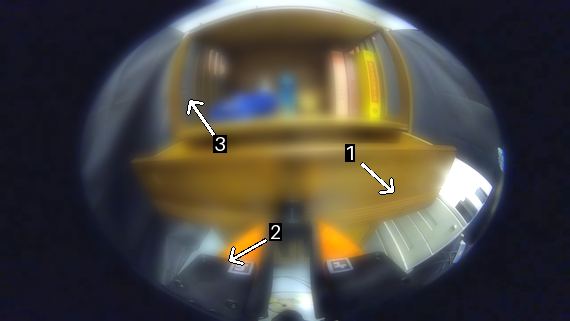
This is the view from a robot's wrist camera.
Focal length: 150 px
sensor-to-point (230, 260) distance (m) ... 0.066
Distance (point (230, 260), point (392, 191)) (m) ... 0.202
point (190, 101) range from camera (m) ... 0.324
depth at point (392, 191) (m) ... 0.159
